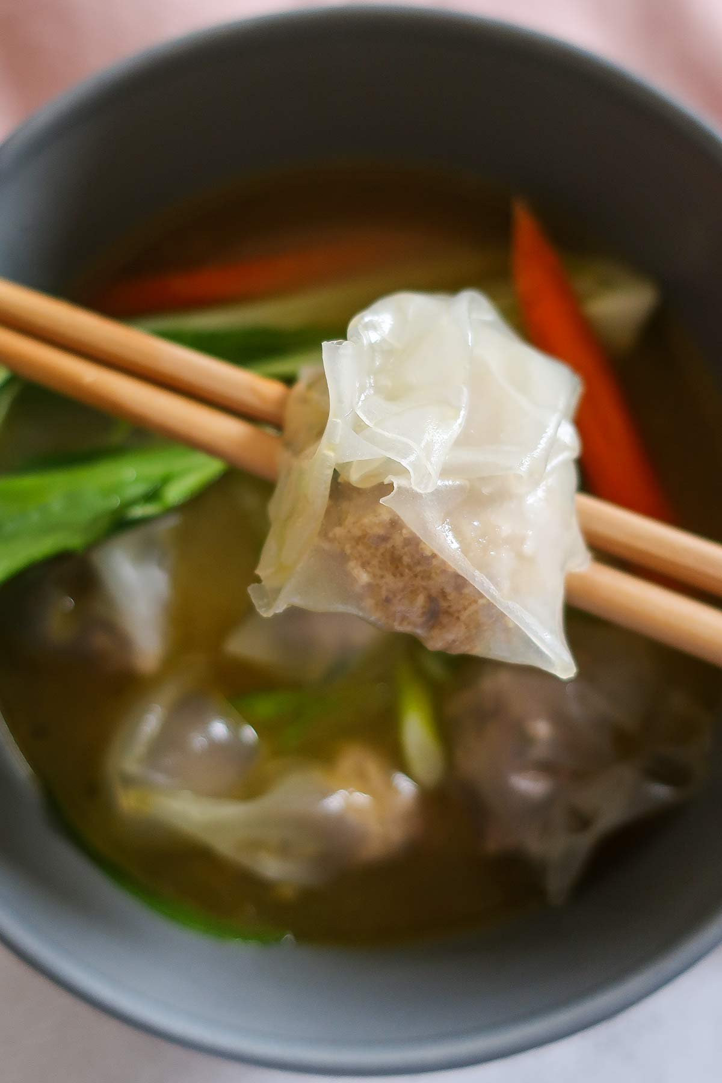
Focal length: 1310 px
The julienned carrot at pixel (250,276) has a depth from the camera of 24 cm.
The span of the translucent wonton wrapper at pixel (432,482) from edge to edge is 5 cm.
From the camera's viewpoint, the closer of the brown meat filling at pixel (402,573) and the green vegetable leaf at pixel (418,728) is the brown meat filling.
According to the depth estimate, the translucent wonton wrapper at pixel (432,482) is 16 cm from the camera.
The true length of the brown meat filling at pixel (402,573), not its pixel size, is 3 cm.
